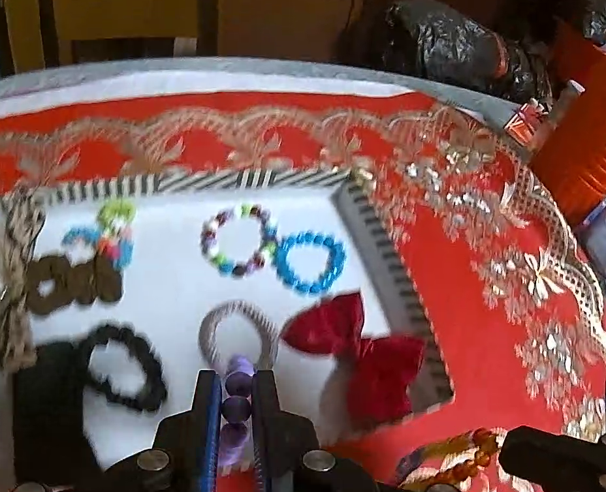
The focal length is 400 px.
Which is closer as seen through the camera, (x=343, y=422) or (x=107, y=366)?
(x=107, y=366)

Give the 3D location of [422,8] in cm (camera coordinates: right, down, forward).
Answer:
(29.0, -53.7, 77.0)

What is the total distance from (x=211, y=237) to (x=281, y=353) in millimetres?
113

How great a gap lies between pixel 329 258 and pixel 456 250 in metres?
0.16

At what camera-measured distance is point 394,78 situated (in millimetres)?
647

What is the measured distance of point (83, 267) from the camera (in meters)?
0.26

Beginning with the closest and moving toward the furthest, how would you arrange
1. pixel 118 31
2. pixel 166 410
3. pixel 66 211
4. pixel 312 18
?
pixel 166 410 < pixel 66 211 < pixel 118 31 < pixel 312 18

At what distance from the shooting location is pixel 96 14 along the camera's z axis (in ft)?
2.33

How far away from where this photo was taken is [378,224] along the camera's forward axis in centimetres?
35.4

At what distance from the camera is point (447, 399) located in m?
0.27

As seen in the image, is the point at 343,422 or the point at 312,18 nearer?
the point at 343,422

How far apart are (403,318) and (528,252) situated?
10.49 inches

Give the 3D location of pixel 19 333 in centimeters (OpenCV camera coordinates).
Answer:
(-17.6, 5.3, 20.2)

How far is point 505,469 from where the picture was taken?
132 millimetres

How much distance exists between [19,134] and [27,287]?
0.725 ft

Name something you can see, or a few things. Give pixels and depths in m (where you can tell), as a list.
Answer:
- red bow (358, 350): 0.285 m
- leopard-print bow (9, 291): 0.227 m
- brown scrunchie (75, 286): 0.253 m
- black scrunchie (123, 374): 0.241 m
- blue bracelet (310, 261)
- tray (394, 286): 0.334 m

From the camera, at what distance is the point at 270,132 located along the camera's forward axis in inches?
17.60

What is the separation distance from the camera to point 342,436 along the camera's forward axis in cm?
26.2
